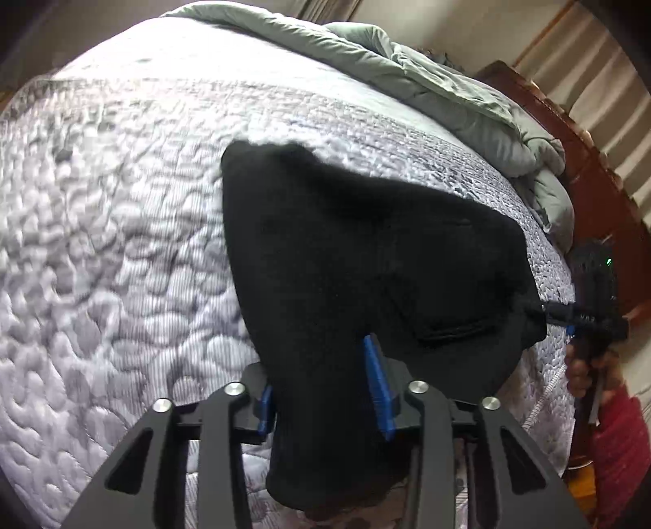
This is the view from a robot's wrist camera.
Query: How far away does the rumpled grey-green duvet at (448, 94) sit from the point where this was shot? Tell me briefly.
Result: Estimated at 583 mm.
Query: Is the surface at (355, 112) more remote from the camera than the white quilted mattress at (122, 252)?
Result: yep
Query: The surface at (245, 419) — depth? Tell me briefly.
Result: Roughly 68 mm from the viewpoint.
